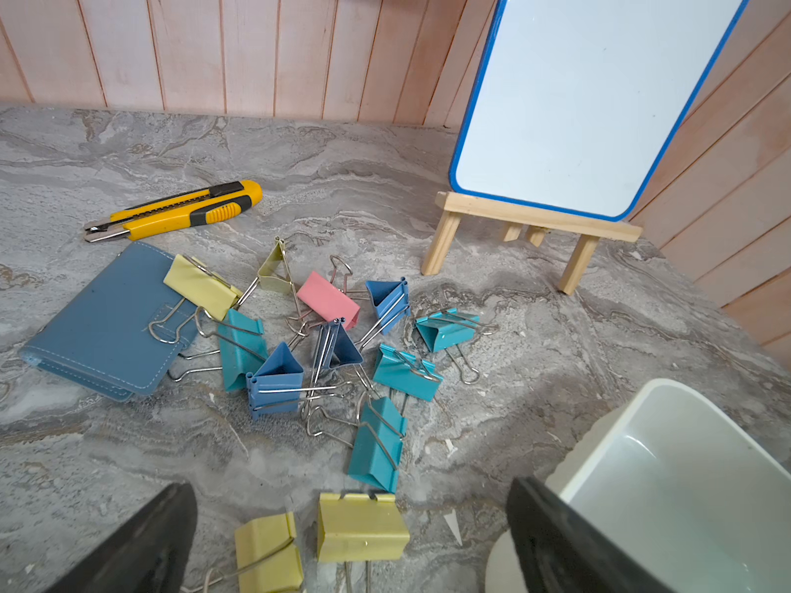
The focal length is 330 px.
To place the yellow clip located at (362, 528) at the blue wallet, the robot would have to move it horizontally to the left in the image.
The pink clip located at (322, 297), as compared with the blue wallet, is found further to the right in the image.
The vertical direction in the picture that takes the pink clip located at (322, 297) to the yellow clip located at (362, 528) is down.
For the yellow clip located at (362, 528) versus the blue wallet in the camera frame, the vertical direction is down.
